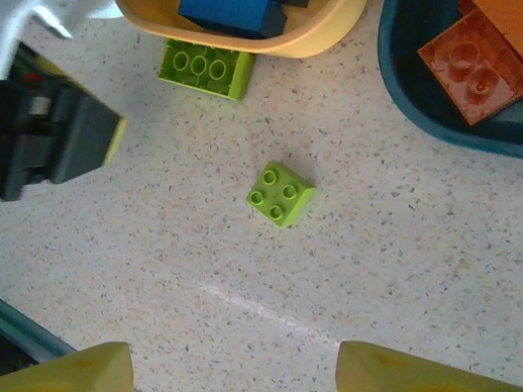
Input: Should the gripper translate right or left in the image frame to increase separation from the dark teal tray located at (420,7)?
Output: Left.
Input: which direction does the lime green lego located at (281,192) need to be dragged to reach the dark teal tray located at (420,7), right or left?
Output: Right.
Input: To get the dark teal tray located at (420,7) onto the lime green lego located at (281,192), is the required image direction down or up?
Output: Down.
